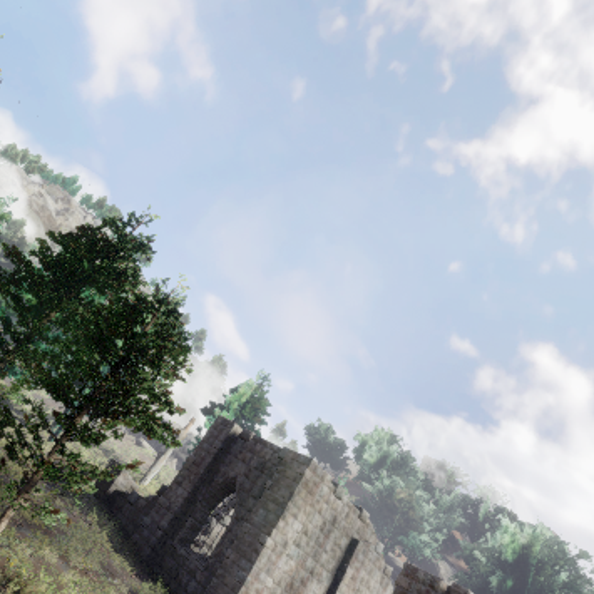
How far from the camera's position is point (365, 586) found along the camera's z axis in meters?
25.2

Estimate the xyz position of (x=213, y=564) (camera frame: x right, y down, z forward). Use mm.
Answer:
(-3112, 9539, 20884)

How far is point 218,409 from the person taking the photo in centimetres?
3767

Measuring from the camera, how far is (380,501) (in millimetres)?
71741

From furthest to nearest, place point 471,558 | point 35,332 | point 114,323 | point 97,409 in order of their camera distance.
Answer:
1. point 471,558
2. point 35,332
3. point 97,409
4. point 114,323

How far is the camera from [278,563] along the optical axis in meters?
20.6

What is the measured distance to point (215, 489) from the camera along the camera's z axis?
23129 mm

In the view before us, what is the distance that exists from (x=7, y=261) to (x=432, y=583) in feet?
257

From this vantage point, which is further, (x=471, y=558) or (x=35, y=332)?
(x=471, y=558)

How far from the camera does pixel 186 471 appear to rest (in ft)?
79.0

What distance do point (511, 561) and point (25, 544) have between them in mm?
46402

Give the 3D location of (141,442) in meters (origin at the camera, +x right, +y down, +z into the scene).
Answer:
(-15.94, 14.32, 56.27)

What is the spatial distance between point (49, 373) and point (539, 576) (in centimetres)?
5183

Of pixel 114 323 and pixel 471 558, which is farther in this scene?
pixel 471 558

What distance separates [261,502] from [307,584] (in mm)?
3929

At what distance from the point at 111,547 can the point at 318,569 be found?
8032mm

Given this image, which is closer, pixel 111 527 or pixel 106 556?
pixel 106 556

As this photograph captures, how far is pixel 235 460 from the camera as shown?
23556 millimetres

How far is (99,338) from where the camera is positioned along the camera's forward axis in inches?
564

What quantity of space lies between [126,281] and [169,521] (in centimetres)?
977

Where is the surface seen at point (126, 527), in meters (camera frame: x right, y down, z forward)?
(-7.34, 9.61, 24.09)

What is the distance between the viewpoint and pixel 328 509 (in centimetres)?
2284

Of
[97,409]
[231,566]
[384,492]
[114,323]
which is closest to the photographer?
[114,323]
